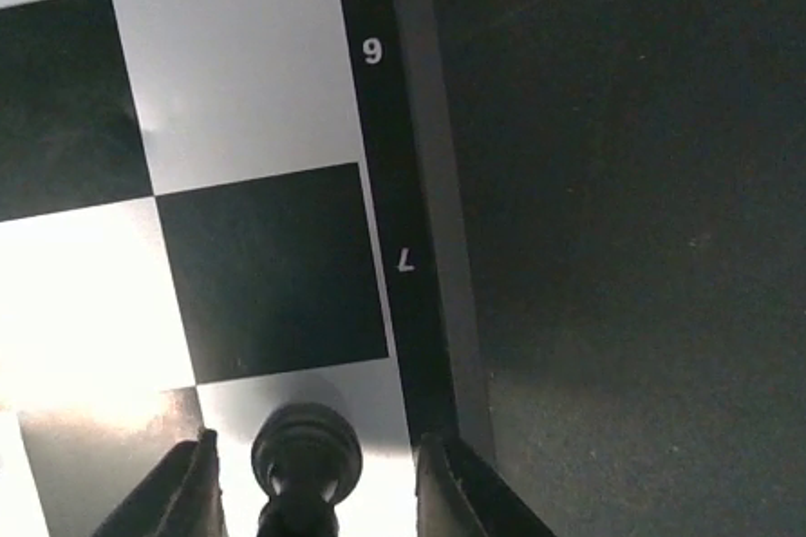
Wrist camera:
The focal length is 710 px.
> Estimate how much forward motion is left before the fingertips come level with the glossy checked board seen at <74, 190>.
About 0.029 metres
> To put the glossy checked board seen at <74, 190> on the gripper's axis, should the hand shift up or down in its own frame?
Up
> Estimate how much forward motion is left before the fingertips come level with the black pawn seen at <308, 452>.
About 0.011 metres
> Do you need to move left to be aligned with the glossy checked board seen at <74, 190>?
Yep
